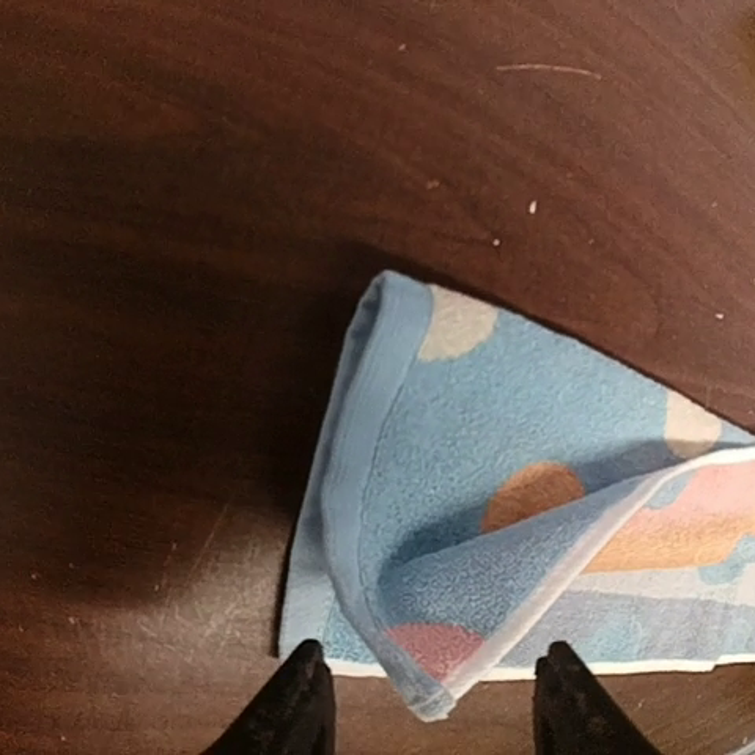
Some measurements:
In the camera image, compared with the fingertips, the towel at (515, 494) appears higher.
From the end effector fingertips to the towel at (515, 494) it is 8 cm.
